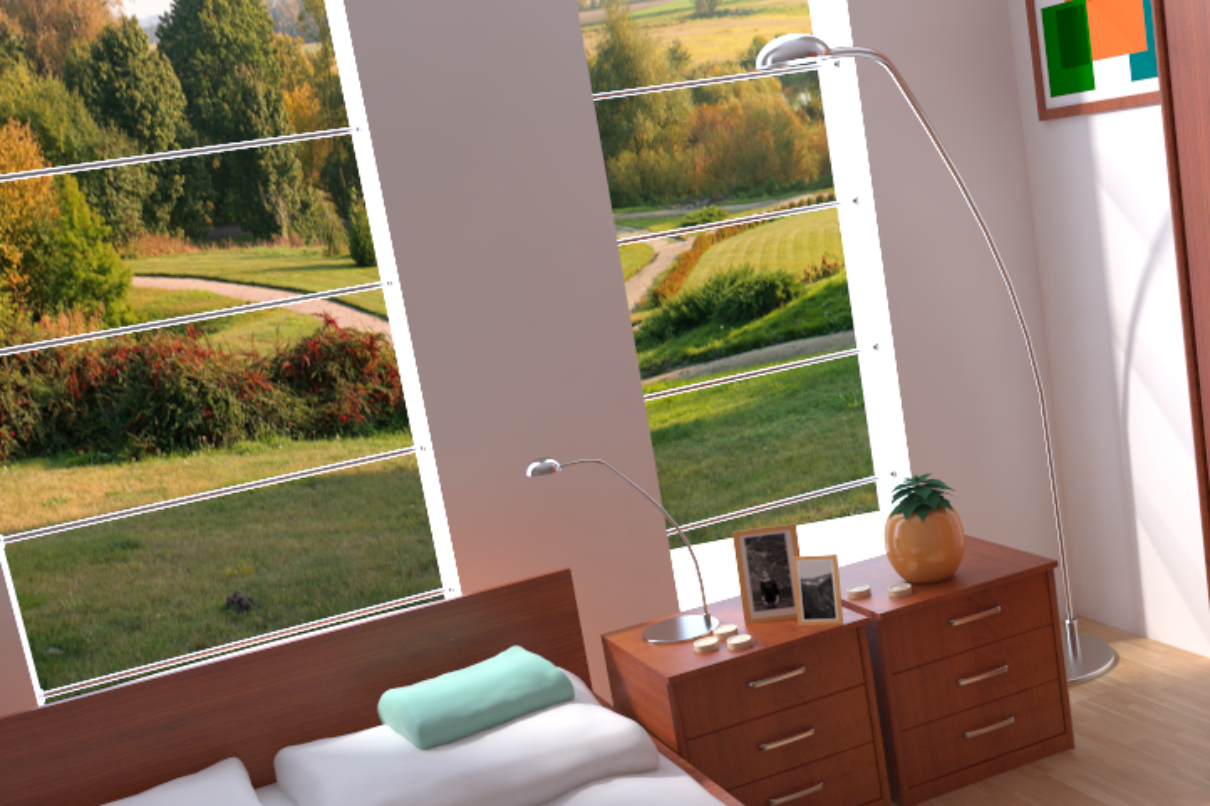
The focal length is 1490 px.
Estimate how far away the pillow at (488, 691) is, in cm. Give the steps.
Edge pixels: (389, 727), (559, 667)
Real size ≈ 35.1 cm
Apparent size = √((559 - 389)² + (727 - 667)²) = 180 px
Depth = focal length · real size / apparent size = 1490 · 35.1 / 180 = 290.6 cm
